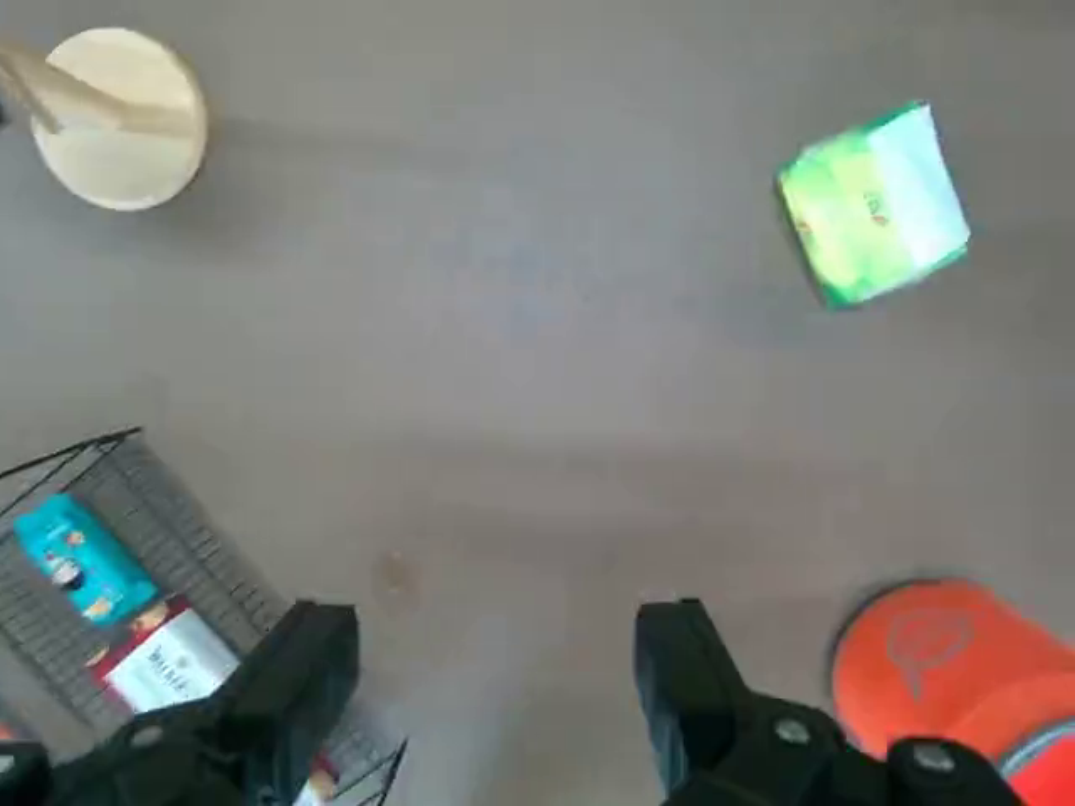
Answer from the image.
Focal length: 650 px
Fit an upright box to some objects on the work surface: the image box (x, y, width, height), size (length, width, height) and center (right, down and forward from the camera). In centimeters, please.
- green tissue packet: [778, 102, 191, 205]; [12.7, 11.9, 6.9]; [26.9, -15.5, 52.6] cm

